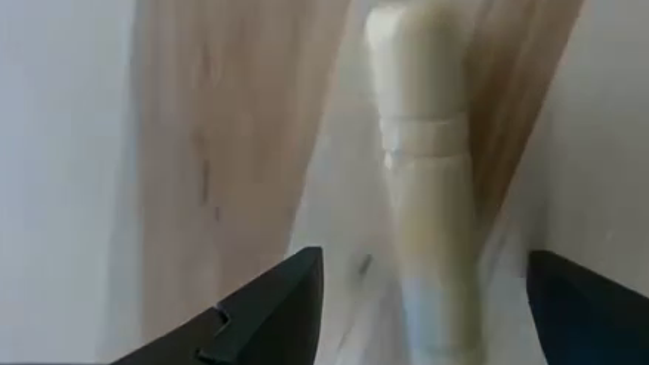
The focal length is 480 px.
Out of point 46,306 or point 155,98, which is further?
point 46,306

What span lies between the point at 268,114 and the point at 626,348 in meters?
0.08

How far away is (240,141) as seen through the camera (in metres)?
0.11

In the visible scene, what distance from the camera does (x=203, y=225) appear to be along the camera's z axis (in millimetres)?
116

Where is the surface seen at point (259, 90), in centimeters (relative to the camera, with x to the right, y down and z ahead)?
(-1.4, -2.0, 10.5)

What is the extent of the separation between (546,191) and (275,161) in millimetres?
59

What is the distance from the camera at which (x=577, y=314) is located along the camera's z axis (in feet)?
0.26

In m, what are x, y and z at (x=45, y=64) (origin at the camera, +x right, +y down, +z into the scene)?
(-0.061, -0.026, 0.114)

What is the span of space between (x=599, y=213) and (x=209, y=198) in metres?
0.09

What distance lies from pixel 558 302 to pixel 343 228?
0.05 m

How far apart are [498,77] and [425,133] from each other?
0.02 metres

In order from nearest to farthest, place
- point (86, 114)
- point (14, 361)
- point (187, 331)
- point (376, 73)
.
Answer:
point (187, 331)
point (376, 73)
point (86, 114)
point (14, 361)

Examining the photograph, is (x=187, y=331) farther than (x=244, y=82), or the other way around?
(x=244, y=82)

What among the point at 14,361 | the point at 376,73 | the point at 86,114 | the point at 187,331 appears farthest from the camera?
the point at 14,361

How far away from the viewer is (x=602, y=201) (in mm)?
96

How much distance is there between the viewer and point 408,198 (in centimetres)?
9.3

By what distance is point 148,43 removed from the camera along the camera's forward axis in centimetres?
10.8

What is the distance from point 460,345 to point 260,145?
2.42 inches

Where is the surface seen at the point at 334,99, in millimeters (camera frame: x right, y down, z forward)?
(2, -17, 101)

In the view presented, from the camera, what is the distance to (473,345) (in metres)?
0.10

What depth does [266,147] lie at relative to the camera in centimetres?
10.8

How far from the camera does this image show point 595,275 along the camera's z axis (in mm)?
83
